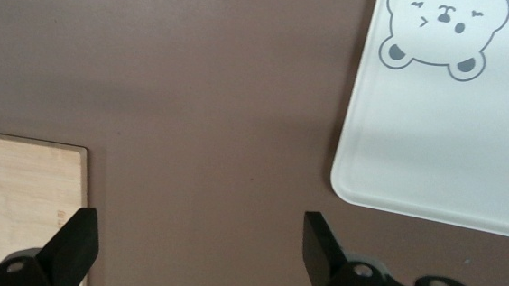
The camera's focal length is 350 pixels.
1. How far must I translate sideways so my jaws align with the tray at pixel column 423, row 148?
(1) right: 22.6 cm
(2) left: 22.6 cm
(1)
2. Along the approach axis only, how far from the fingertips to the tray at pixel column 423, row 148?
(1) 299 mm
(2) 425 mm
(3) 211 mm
(3)
